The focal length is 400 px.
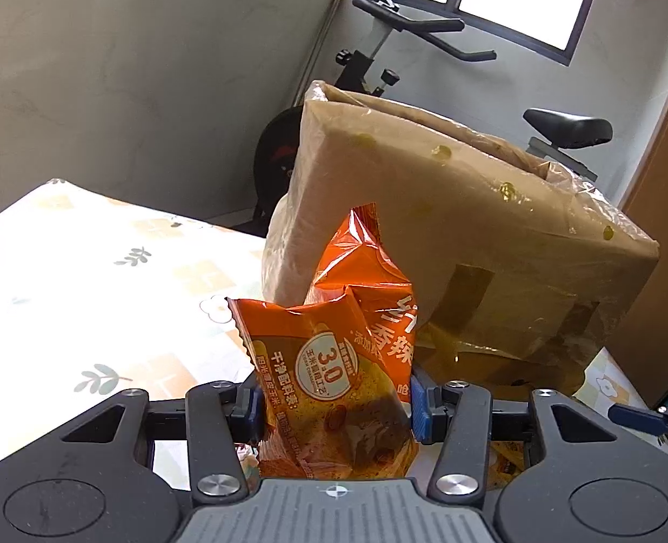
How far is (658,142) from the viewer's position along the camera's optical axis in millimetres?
518

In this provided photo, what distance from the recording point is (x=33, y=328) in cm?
30.4

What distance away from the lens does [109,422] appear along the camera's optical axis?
82 millimetres

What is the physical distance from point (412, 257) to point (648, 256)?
0.664 feet

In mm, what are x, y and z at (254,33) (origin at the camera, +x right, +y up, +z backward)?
(-275, 822, -1226)

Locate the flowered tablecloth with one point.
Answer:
(48, 294)

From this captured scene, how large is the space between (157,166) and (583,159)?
1375 mm

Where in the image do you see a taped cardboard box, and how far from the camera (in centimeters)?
(480, 241), 24.6 centimeters

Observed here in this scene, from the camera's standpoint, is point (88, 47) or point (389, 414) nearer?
point (389, 414)

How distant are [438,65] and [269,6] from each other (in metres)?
0.630

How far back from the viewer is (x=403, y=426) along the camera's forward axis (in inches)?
4.85

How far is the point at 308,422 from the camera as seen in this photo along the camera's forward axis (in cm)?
11.4

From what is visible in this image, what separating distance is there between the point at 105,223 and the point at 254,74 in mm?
1066

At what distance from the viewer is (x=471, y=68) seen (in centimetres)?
121.4

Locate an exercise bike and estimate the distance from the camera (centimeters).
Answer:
(411, 24), 82.8 centimeters

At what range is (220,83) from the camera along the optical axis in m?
1.246

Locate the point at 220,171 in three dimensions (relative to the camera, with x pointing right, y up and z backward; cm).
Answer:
(-43.0, 37.7, -147.6)

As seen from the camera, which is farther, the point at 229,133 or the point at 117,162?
the point at 229,133

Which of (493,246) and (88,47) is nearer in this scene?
(493,246)

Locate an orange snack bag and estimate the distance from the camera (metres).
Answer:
(340, 369), 0.116 metres

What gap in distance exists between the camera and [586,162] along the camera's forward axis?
1.064 meters
